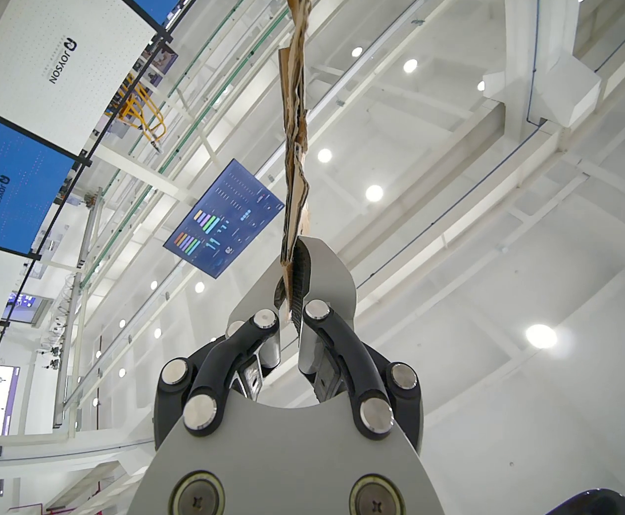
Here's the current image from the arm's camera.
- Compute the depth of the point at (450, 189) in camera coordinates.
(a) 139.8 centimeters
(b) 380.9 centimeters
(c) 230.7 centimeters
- b
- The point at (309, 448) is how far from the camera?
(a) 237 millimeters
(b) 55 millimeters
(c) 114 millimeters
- b
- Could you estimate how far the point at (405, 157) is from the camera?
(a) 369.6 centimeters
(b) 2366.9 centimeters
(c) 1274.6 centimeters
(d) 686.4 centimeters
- a
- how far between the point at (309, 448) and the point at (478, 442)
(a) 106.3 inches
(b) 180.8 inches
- b
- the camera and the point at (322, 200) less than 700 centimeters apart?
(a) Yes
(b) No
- a
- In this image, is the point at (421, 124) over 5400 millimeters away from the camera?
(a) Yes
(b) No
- b
